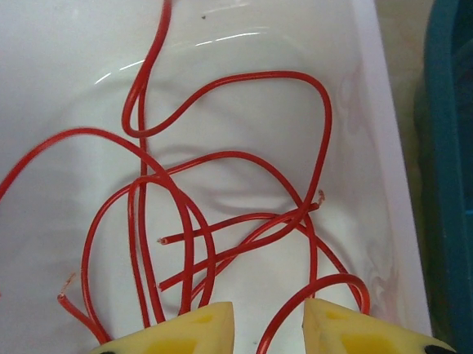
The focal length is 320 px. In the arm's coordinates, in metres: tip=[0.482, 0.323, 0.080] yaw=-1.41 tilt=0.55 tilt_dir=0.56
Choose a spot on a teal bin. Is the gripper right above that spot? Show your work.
Teal bin: pixel (468, 101)
Going straight down, the gripper lands at: (296, 276)
Offset right in the image ≈ 0.076 m
Offset up in the image ≈ 0.075 m
Image right, in the arm's axes = (cos(yaw), sin(yaw)) = (cos(-1.41), sin(-1.41)) = (0.160, -0.987)
Image up, in the arm's axes = (-sin(yaw), cos(yaw)) = (0.987, 0.160)
Move = offset right × image right + offset up × image up = 0.076 × (0.160, -0.987) + 0.075 × (0.987, 0.160) = (0.086, -0.063) m
New position = tip + move = (0.482, 0.323) + (0.086, -0.063) = (0.568, 0.260) m
Distance to move = √(0.086² + (-0.063)²) = 0.107 m
Lined up (within 0.02 m)? 0.107 ≥ 0.02, so no
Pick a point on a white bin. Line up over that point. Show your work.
White bin: pixel (70, 48)
Going straight down, the gripper lands at: (296, 276)
Offset right in the image ≈ -0.097 m
Offset up in the image ≈ 0.109 m
Image right, in the arm's axes = (cos(yaw), sin(yaw)) = (cos(-1.41), sin(-1.41)) = (0.160, -0.987)
Image up, in the arm's axes = (-sin(yaw), cos(yaw)) = (0.987, 0.160)
Move = offset right × image right + offset up × image up = -0.097 × (0.160, -0.987) + 0.109 × (0.987, 0.160) = (0.092, 0.113) m
New position = tip + move = (0.482, 0.323) + (0.092, 0.113) = (0.574, 0.436) m
Distance to move = √(0.092² + 0.113²) = 0.146 m
Lined up already (within 0.02 m)? 0.146 ≥ 0.02, so no
